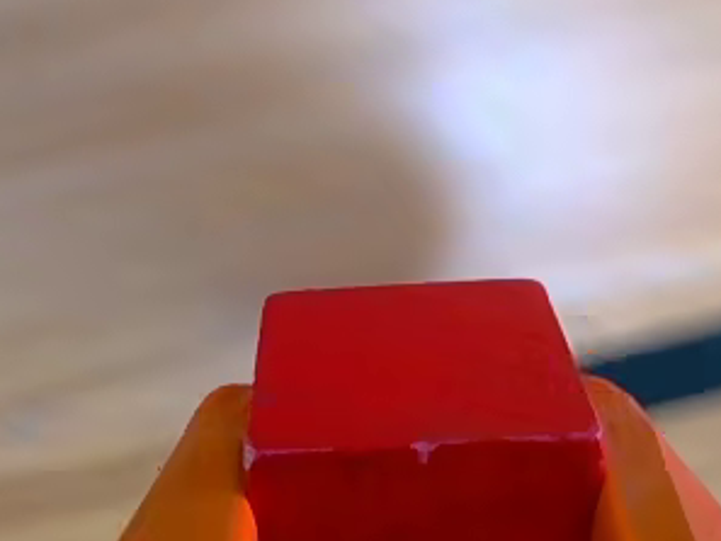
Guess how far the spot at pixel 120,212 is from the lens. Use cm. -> 17.7 cm.
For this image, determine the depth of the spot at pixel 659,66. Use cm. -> 17.8 cm.
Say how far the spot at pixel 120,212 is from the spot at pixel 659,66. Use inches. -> 4.0 in.
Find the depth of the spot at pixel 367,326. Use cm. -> 12.8 cm.
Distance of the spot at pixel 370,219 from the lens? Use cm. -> 18.2 cm.
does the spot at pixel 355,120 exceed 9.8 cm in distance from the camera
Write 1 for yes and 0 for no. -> 1
